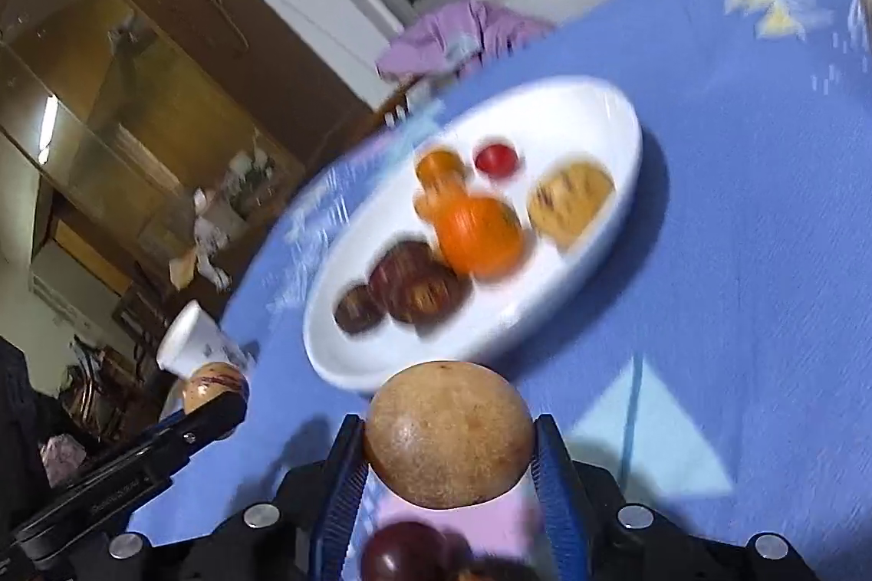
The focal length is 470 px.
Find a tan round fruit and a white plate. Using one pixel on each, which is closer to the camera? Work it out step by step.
Tan round fruit: pixel (449, 430), depth ≈ 10.6 cm
White plate: pixel (564, 119), depth ≈ 30.0 cm
Compare the depths: 10.6 < 30.0
Closer: tan round fruit
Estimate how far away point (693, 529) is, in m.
0.127
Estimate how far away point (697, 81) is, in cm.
25.9
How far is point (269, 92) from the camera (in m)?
1.168
